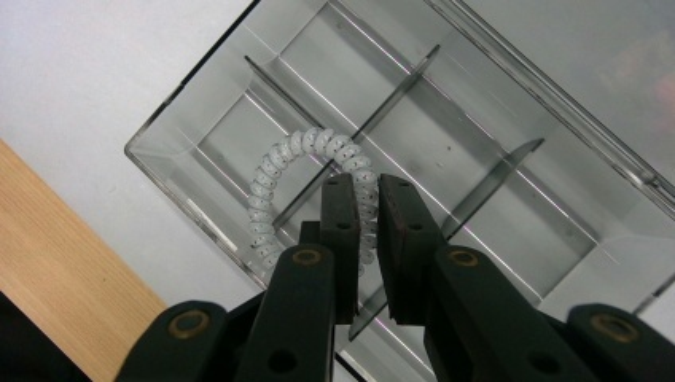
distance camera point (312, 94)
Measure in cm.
17.2 centimetres
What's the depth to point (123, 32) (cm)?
18.0 centimetres
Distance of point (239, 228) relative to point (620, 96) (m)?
0.195 metres
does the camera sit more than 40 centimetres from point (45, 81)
no
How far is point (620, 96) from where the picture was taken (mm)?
163 millimetres
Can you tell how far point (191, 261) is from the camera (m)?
0.178 metres
